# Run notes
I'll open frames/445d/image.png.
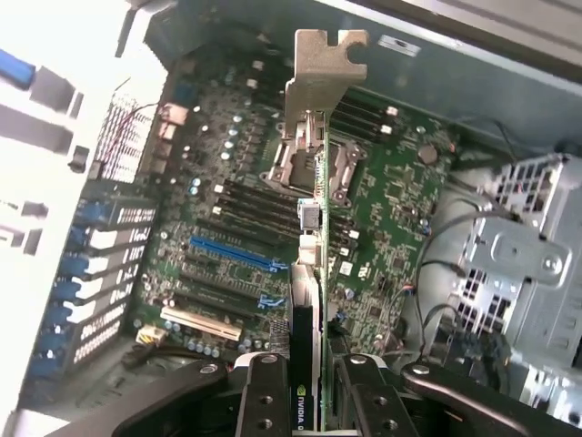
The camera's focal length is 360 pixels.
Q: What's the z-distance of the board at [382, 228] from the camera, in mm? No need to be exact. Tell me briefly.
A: Its depth is about 390 millimeters.
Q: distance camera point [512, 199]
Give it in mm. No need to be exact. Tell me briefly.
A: The depth is 369 millimeters.
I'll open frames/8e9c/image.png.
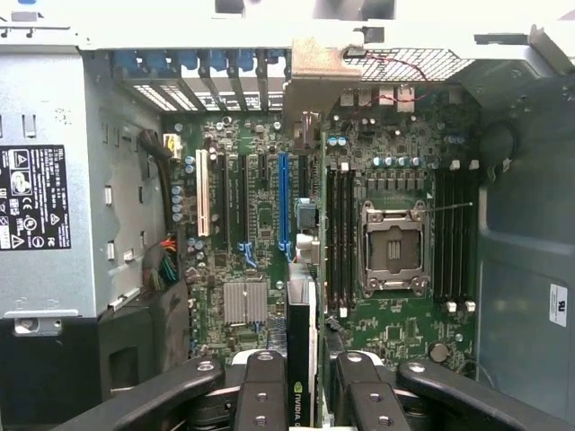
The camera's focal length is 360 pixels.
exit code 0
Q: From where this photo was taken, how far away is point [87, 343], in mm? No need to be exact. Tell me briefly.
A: Around 222 millimeters.
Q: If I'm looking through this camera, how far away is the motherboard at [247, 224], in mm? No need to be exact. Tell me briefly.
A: I'd estimate 361 millimeters.
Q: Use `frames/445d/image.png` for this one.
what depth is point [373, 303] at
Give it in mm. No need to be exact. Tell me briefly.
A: 392 millimeters, roughly.
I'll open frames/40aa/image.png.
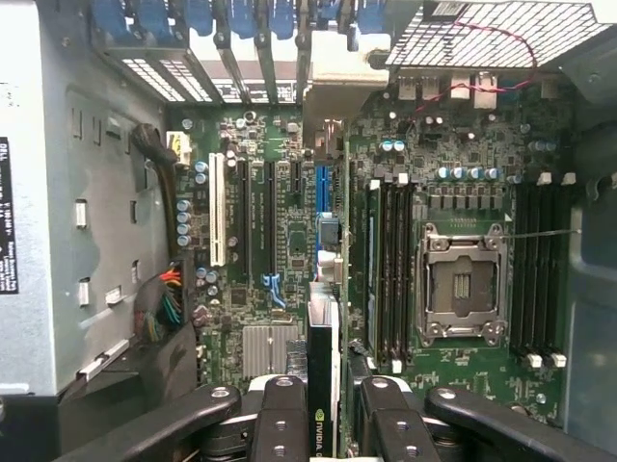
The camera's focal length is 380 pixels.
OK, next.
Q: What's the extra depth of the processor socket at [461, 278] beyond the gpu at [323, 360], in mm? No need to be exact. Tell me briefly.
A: The processor socket at [461, 278] is farther by 187 millimeters.
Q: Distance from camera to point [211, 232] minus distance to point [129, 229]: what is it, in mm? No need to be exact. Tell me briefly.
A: 54 millimeters more distance.
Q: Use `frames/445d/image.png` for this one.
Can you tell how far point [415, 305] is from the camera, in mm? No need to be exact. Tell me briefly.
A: Roughly 401 millimeters from the viewpoint.
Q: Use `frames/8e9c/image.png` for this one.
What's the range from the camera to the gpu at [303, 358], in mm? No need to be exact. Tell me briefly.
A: Looks like 122 millimeters.
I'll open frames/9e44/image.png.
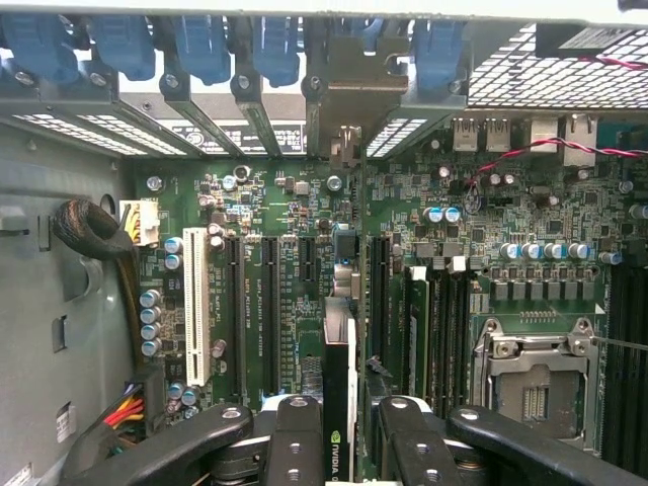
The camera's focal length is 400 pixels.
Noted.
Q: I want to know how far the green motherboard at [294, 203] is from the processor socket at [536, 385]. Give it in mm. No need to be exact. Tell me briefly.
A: Estimated: 179 millimeters.
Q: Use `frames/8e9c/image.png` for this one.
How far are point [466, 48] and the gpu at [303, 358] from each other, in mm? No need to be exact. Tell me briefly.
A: roughly 223 millimeters
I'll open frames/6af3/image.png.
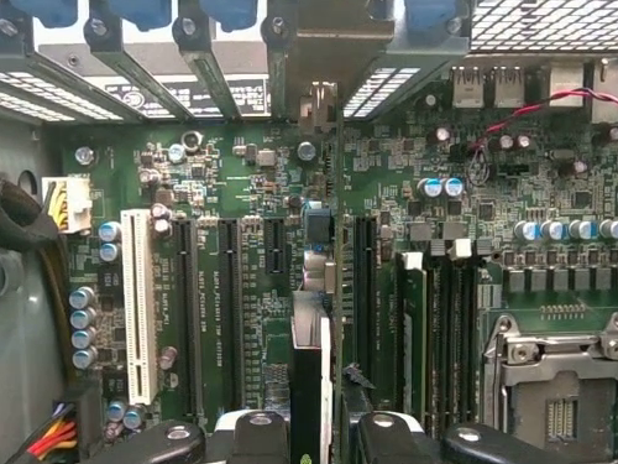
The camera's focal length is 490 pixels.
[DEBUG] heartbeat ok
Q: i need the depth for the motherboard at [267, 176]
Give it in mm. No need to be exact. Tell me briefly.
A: Roughly 221 millimeters from the viewpoint.
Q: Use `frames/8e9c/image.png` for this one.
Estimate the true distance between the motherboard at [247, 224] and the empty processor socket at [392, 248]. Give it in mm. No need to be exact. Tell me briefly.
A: Around 153 millimeters, point to point.
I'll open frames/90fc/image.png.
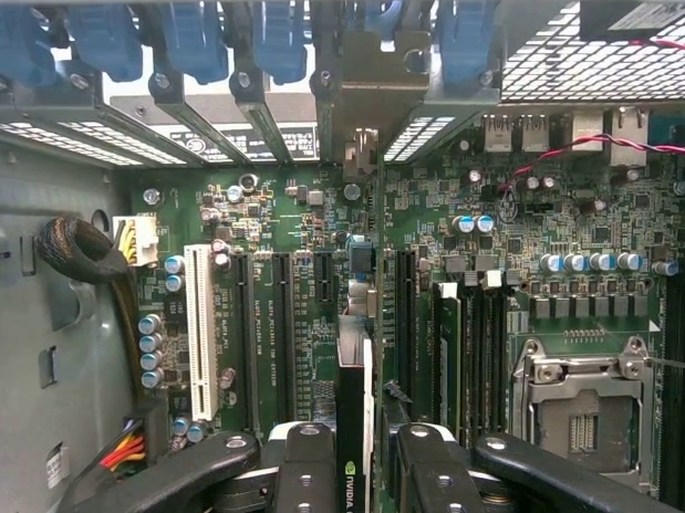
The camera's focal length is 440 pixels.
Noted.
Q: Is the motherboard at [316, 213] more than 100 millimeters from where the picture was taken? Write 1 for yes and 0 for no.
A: 1
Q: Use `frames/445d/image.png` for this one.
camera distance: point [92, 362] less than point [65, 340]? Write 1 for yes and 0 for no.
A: 0
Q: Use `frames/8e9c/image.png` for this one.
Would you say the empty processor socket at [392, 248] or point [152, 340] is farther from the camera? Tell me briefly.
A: The empty processor socket at [392, 248], I'd say.
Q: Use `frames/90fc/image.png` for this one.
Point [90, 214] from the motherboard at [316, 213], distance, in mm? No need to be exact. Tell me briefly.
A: The distance is about 103 millimeters.
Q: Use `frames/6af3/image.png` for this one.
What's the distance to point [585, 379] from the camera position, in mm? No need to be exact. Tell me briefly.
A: It's roughly 235 millimeters from the lens.
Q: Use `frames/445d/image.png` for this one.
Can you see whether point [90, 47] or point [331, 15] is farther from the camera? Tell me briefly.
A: That would be point [90, 47].
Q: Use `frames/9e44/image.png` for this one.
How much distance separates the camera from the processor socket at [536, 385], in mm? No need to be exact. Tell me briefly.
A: Roughly 234 millimeters from the viewpoint.
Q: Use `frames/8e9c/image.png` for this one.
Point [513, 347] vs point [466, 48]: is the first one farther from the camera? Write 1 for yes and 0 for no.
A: 1
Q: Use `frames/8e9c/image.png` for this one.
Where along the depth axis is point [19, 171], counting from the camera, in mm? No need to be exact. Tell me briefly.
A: I'd say 213 millimeters.
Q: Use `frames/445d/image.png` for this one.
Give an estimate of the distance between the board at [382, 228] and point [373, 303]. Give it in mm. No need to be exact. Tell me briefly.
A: They're about 83 millimeters apart.
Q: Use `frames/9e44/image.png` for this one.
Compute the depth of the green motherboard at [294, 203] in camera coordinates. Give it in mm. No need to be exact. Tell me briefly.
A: 225 millimeters.
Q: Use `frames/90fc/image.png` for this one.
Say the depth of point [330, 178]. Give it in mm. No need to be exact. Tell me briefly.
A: Roughly 219 millimeters.
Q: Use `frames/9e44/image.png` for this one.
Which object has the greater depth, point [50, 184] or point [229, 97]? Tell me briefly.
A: Point [50, 184] lies farther out.
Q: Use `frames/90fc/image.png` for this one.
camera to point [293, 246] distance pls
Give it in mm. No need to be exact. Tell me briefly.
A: Maybe 220 millimeters.
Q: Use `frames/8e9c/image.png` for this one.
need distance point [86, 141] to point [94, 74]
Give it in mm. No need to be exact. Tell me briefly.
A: Around 46 millimeters, point to point.
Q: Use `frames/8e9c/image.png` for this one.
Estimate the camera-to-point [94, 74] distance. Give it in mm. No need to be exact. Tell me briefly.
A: The camera is 225 millimeters from point [94, 74].
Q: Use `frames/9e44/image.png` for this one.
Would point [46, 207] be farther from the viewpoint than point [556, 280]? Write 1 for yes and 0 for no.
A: 0
